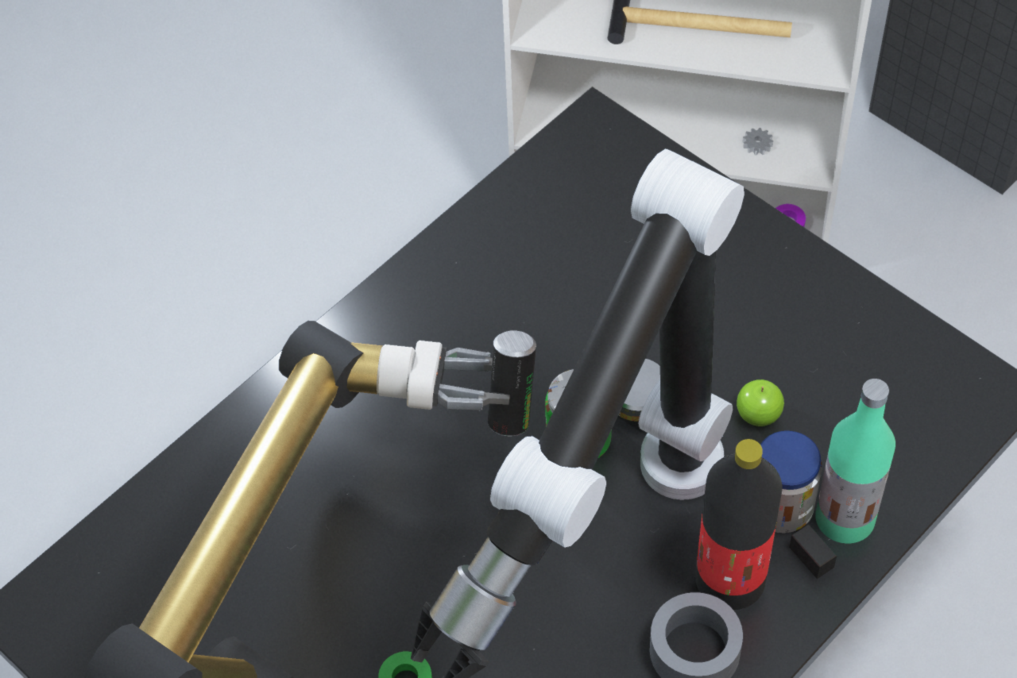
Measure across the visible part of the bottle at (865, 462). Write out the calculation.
Actual size ≈ 7.3 cm
Edges: (828, 454), (889, 467)
Apparent size = √((889 − 828)² + (467 − 454)²) = 62 px
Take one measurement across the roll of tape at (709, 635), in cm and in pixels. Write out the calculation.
Actual size ≈ 11.0 cm
Edges: (651, 635), (742, 635)
Apparent size = 742 − 651 = 91 px
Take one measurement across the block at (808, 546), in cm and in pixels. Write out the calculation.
Actual size ≈ 6.2 cm
Edges: (796, 532), (829, 570)
Apparent size = √((829 − 796)² + (570 − 532)²) = 50 px
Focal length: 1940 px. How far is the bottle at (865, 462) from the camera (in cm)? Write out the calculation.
Distance = focal length × actual size / apparent size = 1940 × 7.3 / 62 = 228.4 cm
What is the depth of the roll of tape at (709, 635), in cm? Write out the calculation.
Distance = focal length × actual size / apparent size = 1940 × 11.0 / 91 = 234.5 cm
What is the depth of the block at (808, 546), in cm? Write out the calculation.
Distance = focal length × actual size / apparent size = 1940 × 6.2 / 50 = 240.6 cm
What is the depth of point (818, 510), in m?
2.453
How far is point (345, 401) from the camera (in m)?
2.453
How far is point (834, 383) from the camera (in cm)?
259.5
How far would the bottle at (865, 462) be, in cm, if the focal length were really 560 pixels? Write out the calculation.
Distance = focal length × actual size / apparent size = 560 × 7.3 / 62 = 65.9 cm
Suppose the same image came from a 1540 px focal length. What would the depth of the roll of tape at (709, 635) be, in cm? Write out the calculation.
Distance = focal length × actual size / apparent size = 1540 × 11.0 / 91 = 186.2 cm
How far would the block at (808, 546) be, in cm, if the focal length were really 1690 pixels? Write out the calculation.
Distance = focal length × actual size / apparent size = 1690 × 6.2 / 50 = 209.6 cm
